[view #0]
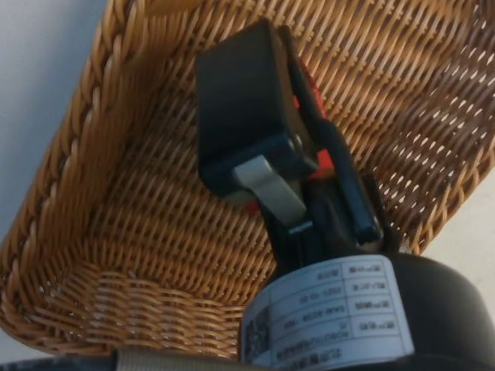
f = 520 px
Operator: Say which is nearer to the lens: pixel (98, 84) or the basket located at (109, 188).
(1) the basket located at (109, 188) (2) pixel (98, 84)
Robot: (2)
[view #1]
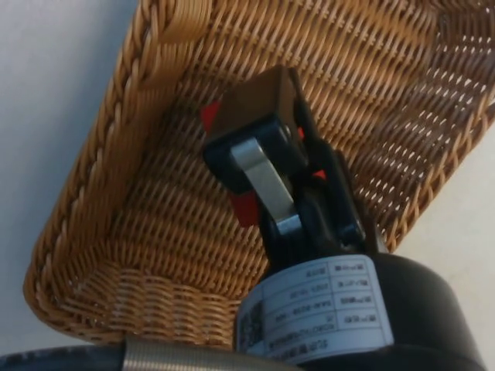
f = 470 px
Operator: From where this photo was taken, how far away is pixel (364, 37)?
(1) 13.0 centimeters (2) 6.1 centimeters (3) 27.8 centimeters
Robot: (3)
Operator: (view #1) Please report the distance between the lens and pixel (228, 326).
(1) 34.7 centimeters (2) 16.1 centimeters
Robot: (1)
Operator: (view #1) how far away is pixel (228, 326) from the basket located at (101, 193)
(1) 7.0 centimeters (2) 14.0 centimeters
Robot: (2)
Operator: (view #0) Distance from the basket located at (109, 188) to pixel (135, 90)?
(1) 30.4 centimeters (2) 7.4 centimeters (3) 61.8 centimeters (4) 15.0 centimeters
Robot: (2)
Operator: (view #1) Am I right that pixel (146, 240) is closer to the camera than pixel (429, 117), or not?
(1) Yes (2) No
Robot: (2)
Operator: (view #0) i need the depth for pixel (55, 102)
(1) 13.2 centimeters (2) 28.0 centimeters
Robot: (2)
